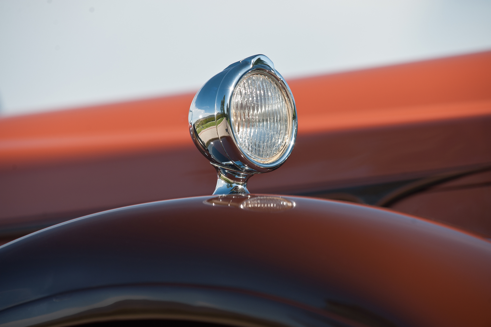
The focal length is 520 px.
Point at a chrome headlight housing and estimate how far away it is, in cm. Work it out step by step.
Pixel: (244, 118)
Endpoints: (240, 192), (254, 55)
Apparent size = sqrt((254 - 240)**2 + (192 - 55)**2) = 138 px
Real size ~ 11.0 cm
Depth = focal length * real size / apparent size = 520 * 11.0 / 138 = 41.4 cm
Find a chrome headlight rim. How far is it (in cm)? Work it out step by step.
Pixel: (227, 109)
Endpoints: (248, 58), (252, 172)
Apparent size = sqrt((252 - 248)**2 + (172 - 58)**2) = 114 px
Real size ~ 9.0 cm
Depth = focal length * real size / apparent size = 520 * 9.0 / 114 = 41.1 cm
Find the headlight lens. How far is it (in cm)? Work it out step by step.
Pixel: (261, 117)
Endpoints: (254, 72), (268, 162)
Apparent size = sqrt((268 - 254)**2 + (162 - 72)**2) = 91 px
Real size ~ 7.5 cm
Depth = focal length * real size / apparent size = 520 * 7.5 / 91 = 42.9 cm
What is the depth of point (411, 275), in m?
0.280
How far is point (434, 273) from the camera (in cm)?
28.4
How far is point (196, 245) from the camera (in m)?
0.298
